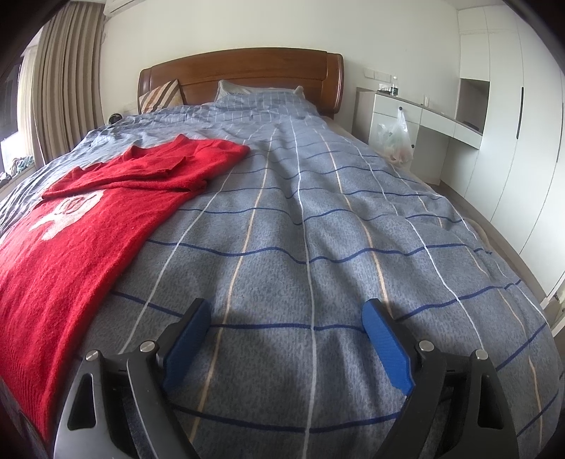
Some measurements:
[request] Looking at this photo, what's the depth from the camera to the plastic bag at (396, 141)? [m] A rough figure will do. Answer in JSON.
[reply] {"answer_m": 1.26}
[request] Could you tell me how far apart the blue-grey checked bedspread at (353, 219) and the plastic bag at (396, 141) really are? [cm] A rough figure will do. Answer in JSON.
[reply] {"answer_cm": 147}
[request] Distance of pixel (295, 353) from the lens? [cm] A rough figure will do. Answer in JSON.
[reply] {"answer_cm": 9}
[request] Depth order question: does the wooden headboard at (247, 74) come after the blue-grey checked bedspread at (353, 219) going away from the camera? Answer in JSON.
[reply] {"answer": true}
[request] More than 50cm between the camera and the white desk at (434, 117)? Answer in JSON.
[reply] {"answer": true}
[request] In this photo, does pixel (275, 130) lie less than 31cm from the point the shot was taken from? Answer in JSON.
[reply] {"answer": false}
